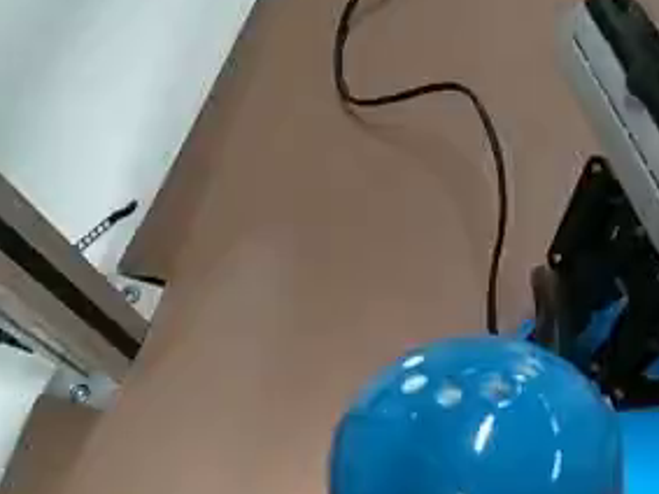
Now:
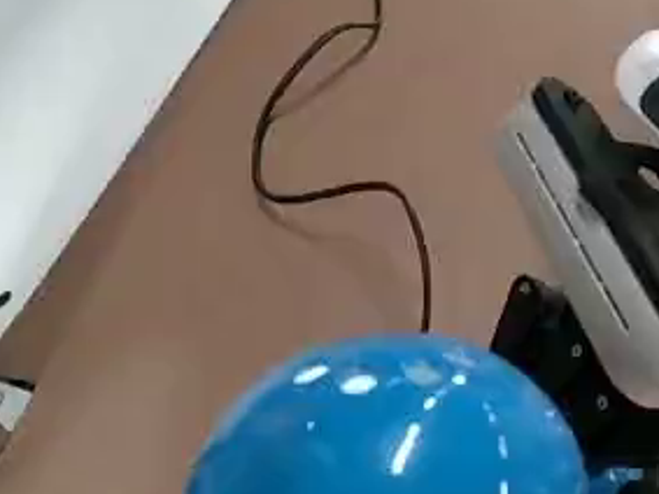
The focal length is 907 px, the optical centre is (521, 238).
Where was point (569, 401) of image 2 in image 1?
[633, 275]
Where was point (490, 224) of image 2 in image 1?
[559, 114]
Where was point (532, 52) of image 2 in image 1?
out of view
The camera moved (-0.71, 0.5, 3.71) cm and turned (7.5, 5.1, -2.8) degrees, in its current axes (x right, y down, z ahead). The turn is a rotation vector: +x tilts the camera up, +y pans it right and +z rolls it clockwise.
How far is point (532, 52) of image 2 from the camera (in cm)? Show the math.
Match in image 1: out of view, so can't triangulate
Depth ~ 62.5 cm
